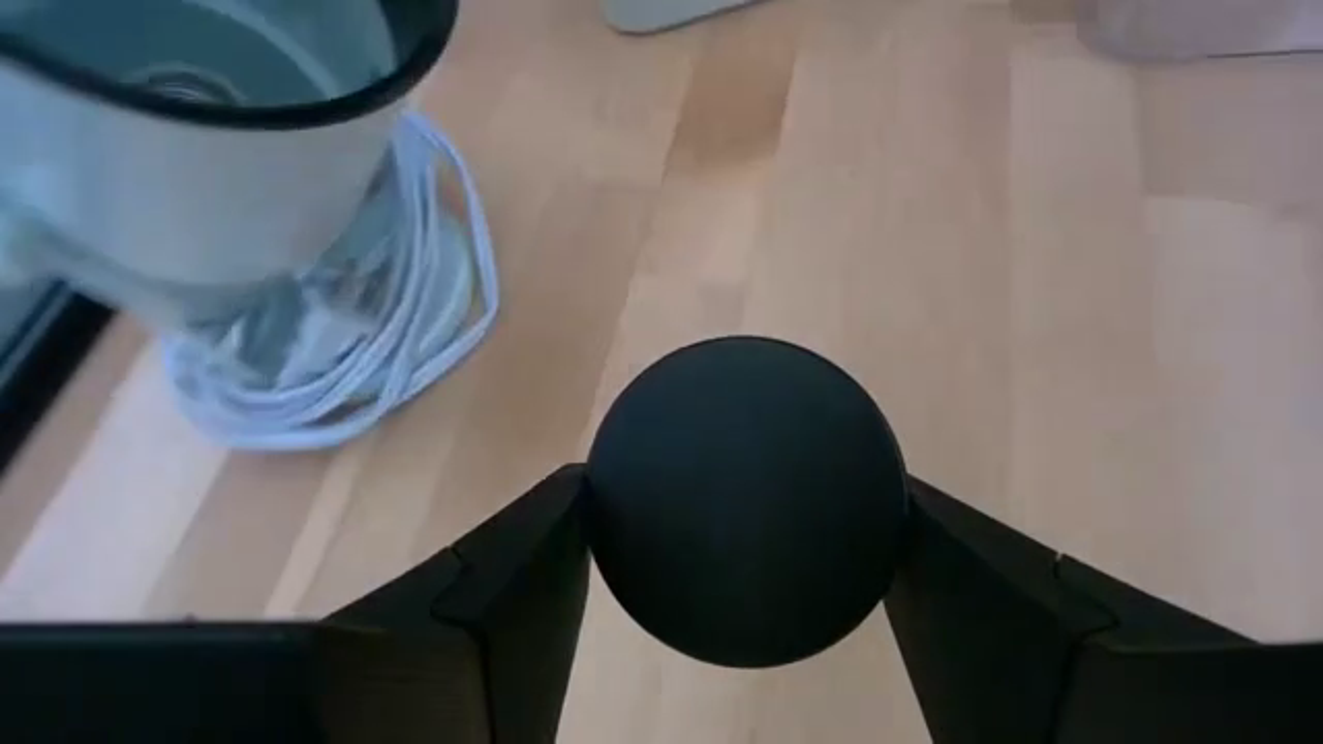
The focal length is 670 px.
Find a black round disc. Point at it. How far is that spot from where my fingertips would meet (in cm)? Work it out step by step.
Where the fingertips would meet: at (729, 496), depth ~ 11.0 cm
Black round disc: at (747, 499), depth ~ 9.5 cm
Forward = object depth - fingertip depth = 9.5 - 11.0 = -1.5 cm
Right of the fingertips ~ 0.1 cm
Down from the fingertips ~ -0.2 cm
Straight-line distance = sqrt(forward**2 + right**2 + down**2) = sqrt((-1.5)**2 + 0.1**2 + (-0.2)**2) = 1.5 cm
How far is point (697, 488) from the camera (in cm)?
9.6
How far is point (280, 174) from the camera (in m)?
0.16
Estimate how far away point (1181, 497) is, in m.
0.20
